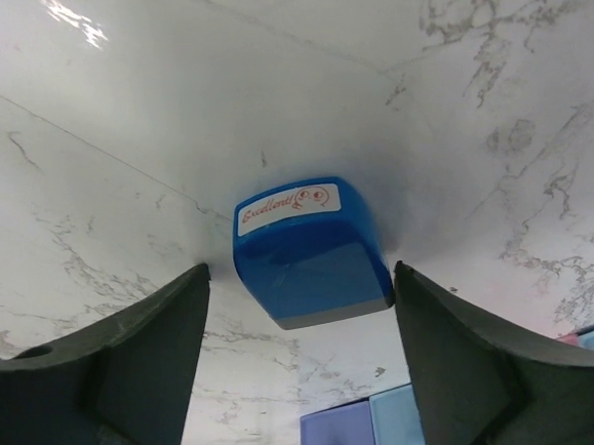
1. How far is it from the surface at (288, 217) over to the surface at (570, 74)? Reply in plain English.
Straight line: 7.6 cm.
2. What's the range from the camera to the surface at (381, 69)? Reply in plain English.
I'd say 9.0 cm.
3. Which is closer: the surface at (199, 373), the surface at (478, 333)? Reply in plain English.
The surface at (478, 333), it seems.
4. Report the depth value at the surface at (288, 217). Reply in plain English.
That's 10.5 cm.
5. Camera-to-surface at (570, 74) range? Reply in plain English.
It's about 9.3 cm away.
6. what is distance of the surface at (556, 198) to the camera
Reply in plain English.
Around 12.9 cm.
